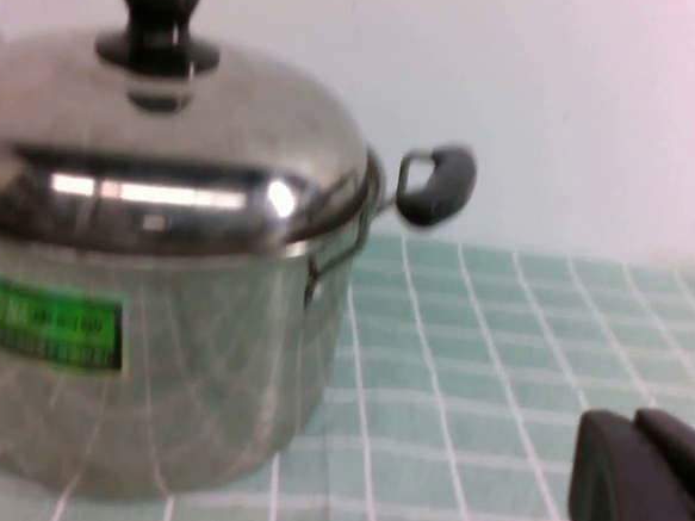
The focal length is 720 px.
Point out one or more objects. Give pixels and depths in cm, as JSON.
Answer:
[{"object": "pot", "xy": [177, 360], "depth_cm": 29.3}]

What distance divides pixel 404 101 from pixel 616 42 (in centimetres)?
16.4

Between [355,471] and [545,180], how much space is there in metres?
0.329

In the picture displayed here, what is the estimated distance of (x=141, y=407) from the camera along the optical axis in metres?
0.300

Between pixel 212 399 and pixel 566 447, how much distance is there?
0.682 feet

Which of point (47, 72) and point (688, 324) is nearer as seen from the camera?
point (47, 72)

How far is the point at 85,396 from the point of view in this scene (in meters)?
0.295

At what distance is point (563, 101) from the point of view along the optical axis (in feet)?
1.877

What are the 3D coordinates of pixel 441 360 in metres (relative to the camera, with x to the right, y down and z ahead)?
(0.060, 0.063, 0.457)

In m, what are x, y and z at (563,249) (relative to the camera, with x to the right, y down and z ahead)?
(0.185, -0.009, 0.626)

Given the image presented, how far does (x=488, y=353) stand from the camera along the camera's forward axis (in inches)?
18.59

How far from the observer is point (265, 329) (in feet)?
1.013

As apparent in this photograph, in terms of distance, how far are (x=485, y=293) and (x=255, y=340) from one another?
270 mm

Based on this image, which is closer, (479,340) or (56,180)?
(56,180)

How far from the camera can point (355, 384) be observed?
422 millimetres

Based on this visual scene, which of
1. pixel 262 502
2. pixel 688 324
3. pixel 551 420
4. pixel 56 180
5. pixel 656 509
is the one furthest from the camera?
pixel 688 324

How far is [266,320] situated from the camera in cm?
30.5

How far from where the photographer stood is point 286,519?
1.088ft
